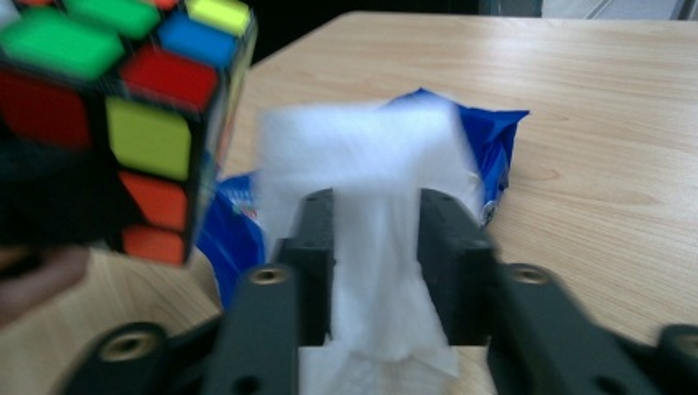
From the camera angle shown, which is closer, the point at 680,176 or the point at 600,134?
the point at 680,176

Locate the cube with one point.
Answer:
(124, 107)

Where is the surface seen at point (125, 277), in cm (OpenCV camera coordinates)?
(-15.9, 5.7, 25.4)

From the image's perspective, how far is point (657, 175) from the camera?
209mm

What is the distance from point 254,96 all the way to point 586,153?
0.347 m

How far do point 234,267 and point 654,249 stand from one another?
216 mm

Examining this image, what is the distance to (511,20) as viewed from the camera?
0.413m

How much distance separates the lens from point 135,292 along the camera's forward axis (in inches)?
9.51

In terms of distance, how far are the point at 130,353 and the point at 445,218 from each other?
0.068m

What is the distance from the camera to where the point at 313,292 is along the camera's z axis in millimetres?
76

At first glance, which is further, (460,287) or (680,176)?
(680,176)

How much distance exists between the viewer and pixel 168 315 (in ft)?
0.724

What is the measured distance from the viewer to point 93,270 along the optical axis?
26.8cm

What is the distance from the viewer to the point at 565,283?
0.576 feet

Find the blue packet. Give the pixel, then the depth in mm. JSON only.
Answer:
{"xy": [497, 135], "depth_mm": 209}

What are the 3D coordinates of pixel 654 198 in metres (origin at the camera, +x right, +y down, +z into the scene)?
(0.172, 0.000, 0.199)

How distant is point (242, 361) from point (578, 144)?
266mm

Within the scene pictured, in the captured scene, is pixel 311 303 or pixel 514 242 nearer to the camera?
pixel 311 303

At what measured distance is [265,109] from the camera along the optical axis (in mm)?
397
